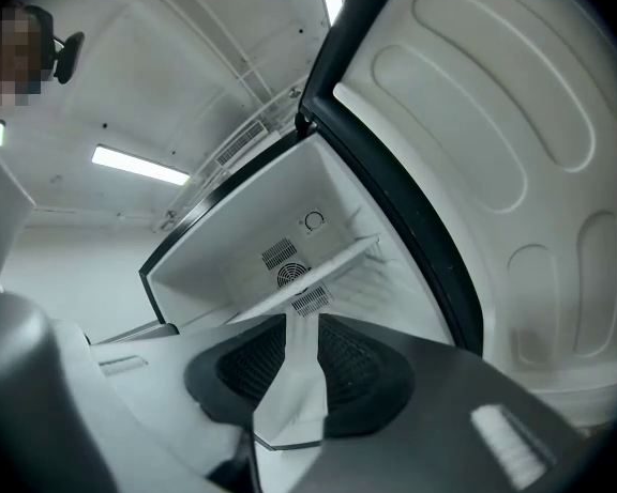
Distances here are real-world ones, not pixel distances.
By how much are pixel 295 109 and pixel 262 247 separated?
2.669m

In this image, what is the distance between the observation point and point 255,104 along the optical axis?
189.0cm

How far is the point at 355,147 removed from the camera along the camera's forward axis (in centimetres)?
13.0

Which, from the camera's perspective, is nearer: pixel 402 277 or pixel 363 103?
pixel 363 103

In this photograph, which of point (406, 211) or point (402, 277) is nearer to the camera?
point (406, 211)

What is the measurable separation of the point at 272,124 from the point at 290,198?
2590 millimetres

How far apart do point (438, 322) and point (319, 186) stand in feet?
0.978

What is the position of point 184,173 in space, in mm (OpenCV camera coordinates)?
(-1602, -932, 1665)

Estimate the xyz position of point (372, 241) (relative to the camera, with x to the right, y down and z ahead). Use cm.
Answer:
(8.7, -0.7, 21.4)

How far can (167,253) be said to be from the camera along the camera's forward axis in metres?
0.215

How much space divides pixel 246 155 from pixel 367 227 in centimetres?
255.0

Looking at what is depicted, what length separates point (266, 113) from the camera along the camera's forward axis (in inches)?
77.81

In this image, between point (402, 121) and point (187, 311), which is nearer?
point (402, 121)

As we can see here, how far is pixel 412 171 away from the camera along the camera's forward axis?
103 millimetres

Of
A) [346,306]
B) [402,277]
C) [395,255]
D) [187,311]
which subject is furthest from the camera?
[346,306]

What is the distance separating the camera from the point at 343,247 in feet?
1.235

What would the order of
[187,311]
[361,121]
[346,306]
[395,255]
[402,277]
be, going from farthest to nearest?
[346,306] > [187,311] > [402,277] > [395,255] > [361,121]

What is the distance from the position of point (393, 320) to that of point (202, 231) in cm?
44.8

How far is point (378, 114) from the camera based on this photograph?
0.100 metres

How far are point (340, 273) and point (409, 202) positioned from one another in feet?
0.919

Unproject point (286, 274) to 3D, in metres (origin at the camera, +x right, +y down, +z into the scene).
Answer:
(-0.053, 0.068, 0.390)

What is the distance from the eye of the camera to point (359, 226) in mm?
258

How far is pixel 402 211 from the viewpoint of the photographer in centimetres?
12.7
